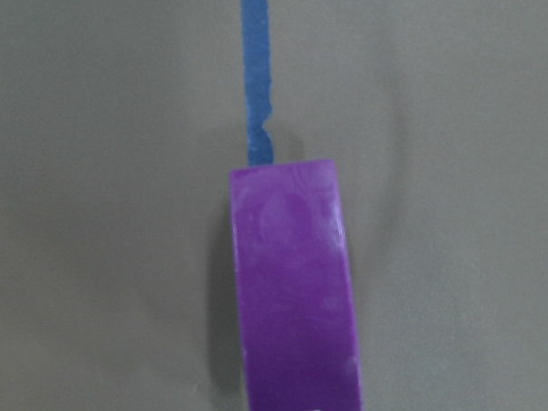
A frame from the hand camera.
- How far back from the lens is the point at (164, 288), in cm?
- 16.3cm from the camera.
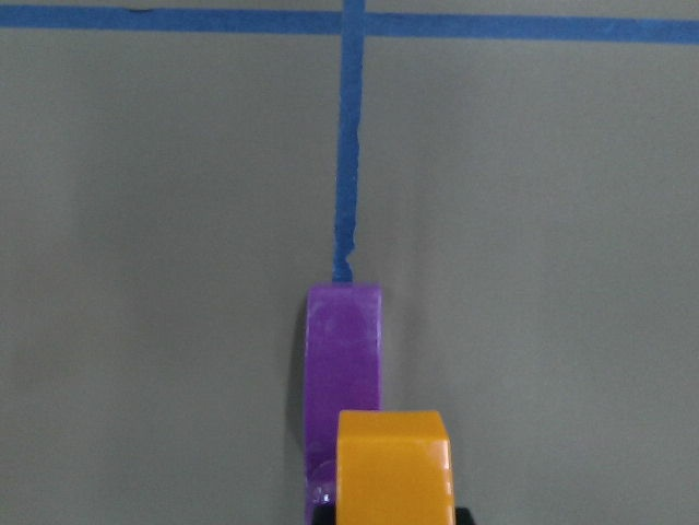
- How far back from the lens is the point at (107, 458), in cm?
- 24.2cm from the camera.
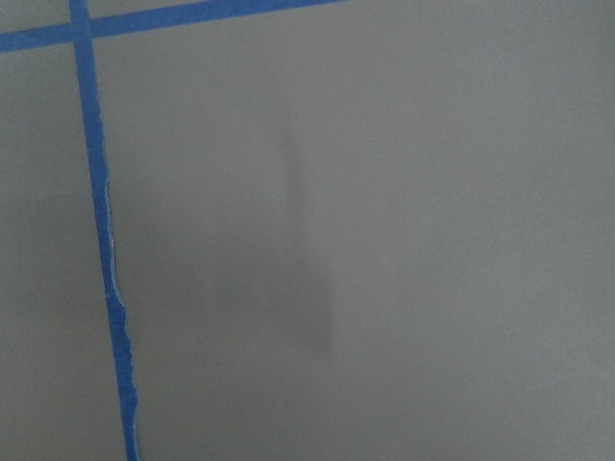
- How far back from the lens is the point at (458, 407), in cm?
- 22.5cm from the camera.
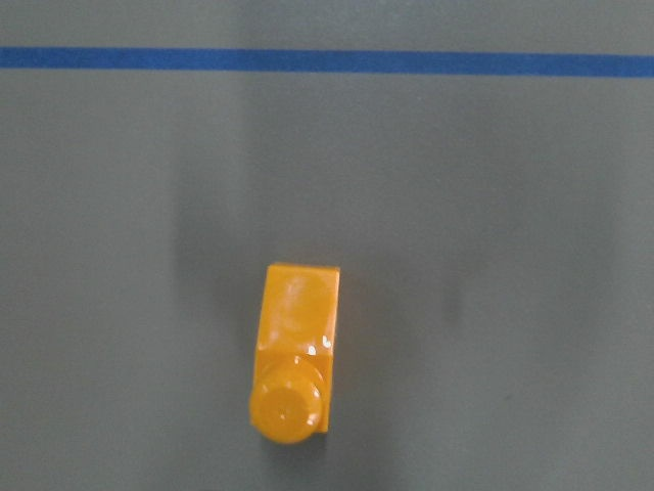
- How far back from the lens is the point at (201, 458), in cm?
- 22.8cm from the camera.
